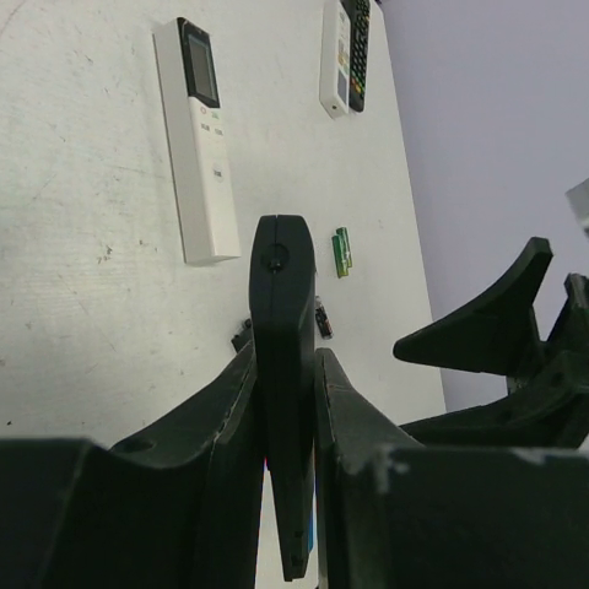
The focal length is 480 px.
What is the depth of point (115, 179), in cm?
26.4
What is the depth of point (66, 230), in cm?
23.3
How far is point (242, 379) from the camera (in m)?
0.111
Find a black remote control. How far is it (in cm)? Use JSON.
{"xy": [356, 55], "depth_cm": 59.8}
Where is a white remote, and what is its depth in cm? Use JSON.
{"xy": [184, 60], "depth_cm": 29.4}
